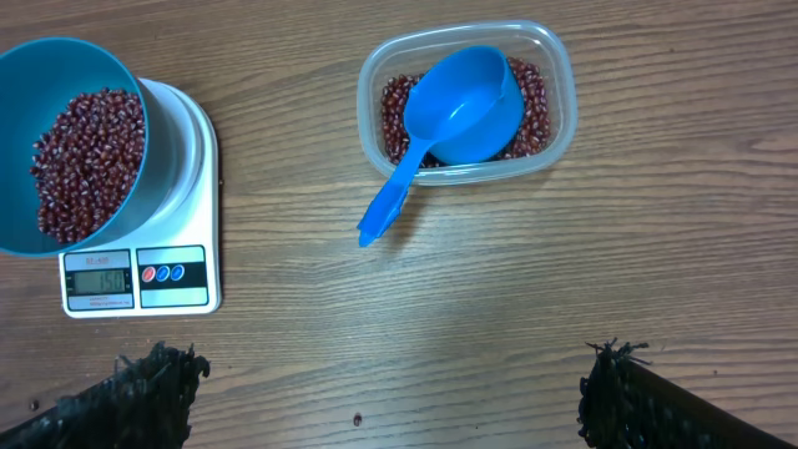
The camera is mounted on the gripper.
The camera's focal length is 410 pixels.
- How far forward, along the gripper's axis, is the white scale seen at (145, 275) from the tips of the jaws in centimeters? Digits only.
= 24.3
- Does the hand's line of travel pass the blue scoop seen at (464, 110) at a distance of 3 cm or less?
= No
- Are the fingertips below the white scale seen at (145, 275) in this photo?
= Yes
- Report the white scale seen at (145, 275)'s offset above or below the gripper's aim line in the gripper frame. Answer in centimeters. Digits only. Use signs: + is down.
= 12.6
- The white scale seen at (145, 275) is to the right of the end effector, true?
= No
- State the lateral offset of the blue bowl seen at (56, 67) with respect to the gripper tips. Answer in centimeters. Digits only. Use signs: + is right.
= -28.1
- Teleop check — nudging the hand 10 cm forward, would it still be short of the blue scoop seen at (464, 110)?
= Yes
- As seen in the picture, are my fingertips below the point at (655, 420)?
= No
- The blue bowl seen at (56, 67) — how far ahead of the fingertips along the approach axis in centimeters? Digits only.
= 27.9
